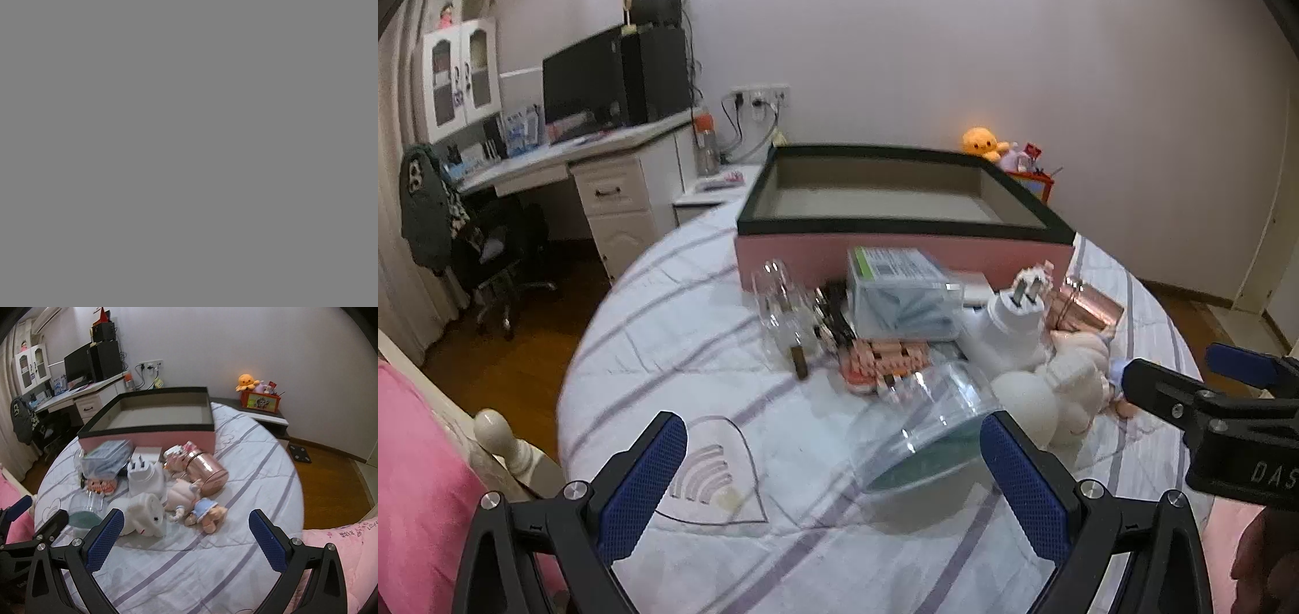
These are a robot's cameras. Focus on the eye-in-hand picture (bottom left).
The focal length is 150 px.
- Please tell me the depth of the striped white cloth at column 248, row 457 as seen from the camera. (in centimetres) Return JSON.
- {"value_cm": 25}
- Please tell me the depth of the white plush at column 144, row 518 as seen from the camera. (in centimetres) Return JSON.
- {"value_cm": 14}
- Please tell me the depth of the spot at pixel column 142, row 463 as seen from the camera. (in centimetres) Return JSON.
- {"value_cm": 18}
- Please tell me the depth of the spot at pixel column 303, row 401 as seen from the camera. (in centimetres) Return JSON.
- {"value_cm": 110}
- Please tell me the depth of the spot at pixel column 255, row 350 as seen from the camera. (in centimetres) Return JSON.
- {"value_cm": 93}
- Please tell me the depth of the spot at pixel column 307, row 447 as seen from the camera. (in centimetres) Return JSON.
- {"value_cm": 137}
